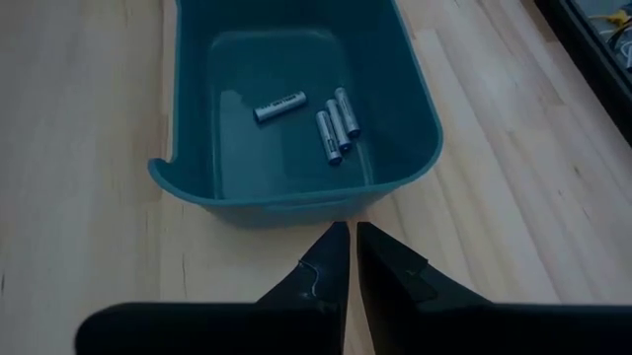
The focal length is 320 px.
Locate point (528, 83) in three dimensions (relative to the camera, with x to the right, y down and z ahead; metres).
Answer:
(0.195, -0.089, 0.297)

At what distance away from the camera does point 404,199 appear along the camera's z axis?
23.4 cm

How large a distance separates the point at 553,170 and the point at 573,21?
0.172 metres

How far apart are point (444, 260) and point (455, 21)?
0.246 meters

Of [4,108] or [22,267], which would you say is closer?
[22,267]

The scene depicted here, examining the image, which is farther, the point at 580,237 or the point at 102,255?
the point at 580,237

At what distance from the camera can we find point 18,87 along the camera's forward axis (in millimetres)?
242

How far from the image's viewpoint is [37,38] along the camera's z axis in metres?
0.262

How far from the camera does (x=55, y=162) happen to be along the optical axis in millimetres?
219

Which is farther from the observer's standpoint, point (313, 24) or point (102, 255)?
point (313, 24)

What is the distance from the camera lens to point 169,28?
28.2 centimetres

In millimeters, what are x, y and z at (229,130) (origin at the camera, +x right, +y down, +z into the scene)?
(-67, -36, 240)

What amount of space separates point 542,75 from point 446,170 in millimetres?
156

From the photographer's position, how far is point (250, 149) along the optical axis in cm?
23.6

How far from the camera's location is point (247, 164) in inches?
9.08

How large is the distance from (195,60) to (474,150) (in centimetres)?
22.7

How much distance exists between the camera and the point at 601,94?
29.4 cm
